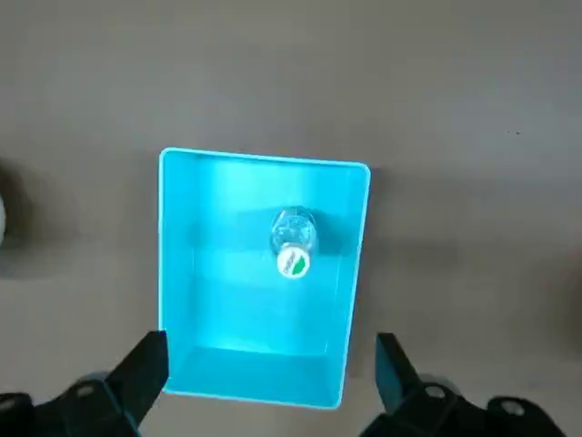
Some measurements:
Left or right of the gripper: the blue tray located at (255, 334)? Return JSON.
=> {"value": "left"}
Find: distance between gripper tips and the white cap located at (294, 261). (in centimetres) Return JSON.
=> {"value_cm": 19.3}
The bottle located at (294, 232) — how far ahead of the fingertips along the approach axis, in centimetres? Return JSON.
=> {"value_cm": 25.1}
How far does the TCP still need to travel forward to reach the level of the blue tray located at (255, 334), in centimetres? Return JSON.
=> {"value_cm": 38.2}
